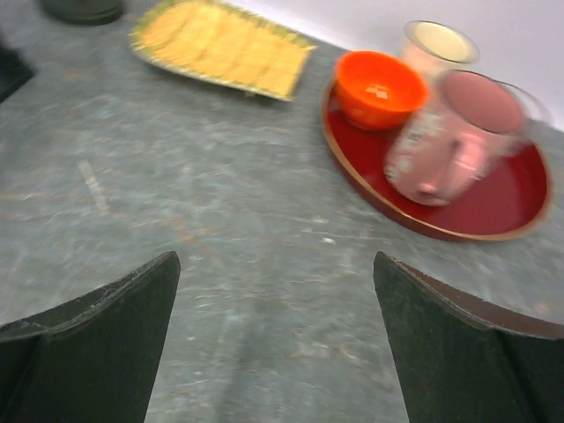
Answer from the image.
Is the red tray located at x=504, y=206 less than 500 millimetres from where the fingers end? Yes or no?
yes
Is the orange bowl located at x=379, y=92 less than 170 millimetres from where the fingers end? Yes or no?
no
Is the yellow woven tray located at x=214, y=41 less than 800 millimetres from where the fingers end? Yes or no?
yes
